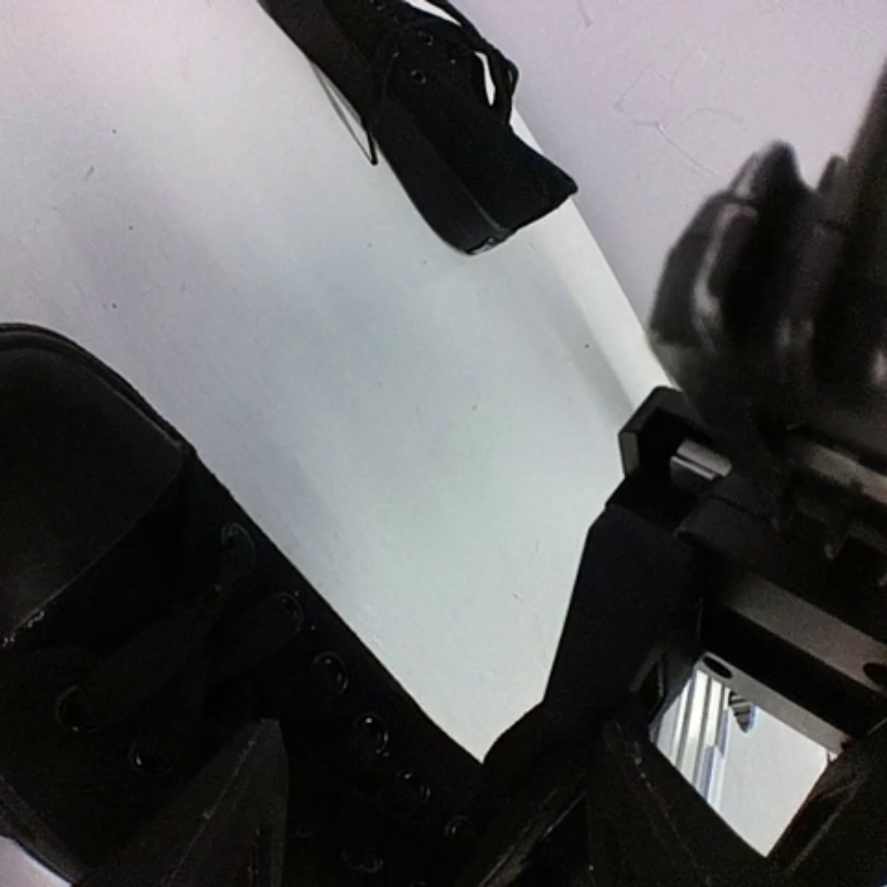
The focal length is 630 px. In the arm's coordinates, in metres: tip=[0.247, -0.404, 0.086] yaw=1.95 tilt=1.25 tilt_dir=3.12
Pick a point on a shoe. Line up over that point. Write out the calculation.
Shoe: pixel (405, 63)
Spot straight below the gripper: (321, 756)
Gap right in the picture ≈ 0.000 m
Gap up in the picture ≈ 0.311 m
Picture right, in the arm's axes = (cos(yaw), sin(yaw)) = (cos(1.95), sin(1.95)) = (-0.370, 0.929)
Picture up, in the arm's axes = (-sin(yaw), cos(yaw)) = (-0.929, -0.370)
Move = gap right * picture right + gap up * picture up = 0.000 * (-0.370, 0.929) + 0.311 * (-0.929, -0.370) = (-0.289, -0.115) m
Target = tip + move = (0.247, -0.404) + (-0.289, -0.115) = (-0.042, -0.519) m
Length of the move = sqrt((-0.289)^2 + (-0.115)^2) = 0.311 m
Lined up before moving (within 0.02 m)? 0.311 >= 0.02, so no
